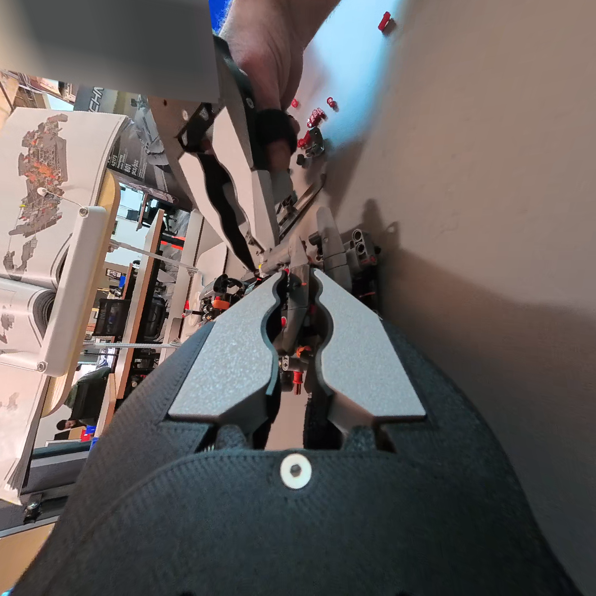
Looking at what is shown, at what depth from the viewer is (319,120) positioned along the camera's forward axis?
25.1cm

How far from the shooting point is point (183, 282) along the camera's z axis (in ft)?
1.996

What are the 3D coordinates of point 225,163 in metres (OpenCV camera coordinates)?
(-0.050, -0.092, 0.172)

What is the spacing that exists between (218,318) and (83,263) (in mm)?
319

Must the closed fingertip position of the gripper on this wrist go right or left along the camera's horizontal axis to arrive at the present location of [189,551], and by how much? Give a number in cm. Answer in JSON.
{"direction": "left", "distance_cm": 1.7}

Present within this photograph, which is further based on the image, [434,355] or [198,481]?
[434,355]

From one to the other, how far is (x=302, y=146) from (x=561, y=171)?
22.3 cm

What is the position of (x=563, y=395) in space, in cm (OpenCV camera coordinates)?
(9.2, 3.4, 8.6)

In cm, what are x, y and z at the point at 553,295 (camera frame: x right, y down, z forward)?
(9.5, -0.1, 9.3)

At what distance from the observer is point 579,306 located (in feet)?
0.287

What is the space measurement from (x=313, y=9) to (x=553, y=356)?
0.274m

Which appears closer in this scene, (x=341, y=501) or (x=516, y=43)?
(x=341, y=501)

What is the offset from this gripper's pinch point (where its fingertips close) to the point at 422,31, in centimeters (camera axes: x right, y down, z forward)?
(8.3, -16.4, 1.7)

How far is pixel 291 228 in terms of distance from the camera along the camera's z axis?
25.4cm

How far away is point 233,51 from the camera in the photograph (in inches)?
6.70

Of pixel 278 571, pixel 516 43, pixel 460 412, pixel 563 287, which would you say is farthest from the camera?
pixel 516 43

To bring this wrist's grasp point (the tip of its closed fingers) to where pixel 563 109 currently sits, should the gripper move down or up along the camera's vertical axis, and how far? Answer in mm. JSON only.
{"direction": "up", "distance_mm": 61}

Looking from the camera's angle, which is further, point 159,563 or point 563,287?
point 563,287

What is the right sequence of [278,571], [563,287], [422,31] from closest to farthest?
[278,571]
[563,287]
[422,31]

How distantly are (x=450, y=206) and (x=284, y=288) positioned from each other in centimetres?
9.6

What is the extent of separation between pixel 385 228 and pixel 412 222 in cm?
1.8

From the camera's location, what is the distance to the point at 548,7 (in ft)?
0.369

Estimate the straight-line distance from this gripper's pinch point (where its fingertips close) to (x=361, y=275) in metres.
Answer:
0.039

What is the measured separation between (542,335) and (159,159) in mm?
718

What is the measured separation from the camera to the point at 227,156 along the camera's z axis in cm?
16.9

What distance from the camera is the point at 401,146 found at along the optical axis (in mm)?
163

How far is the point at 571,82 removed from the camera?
10.1 centimetres
